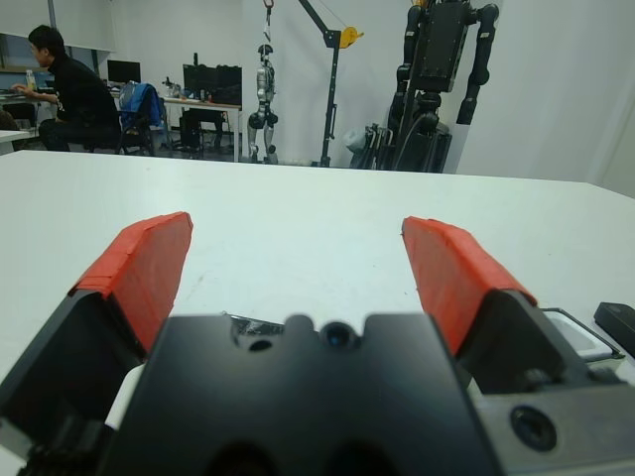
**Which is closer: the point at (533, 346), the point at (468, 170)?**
The point at (533, 346)

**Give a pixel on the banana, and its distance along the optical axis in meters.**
Not in this picture

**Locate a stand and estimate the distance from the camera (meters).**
(442, 59), 1.57 meters

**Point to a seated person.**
(69, 94)

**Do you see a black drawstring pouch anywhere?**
No

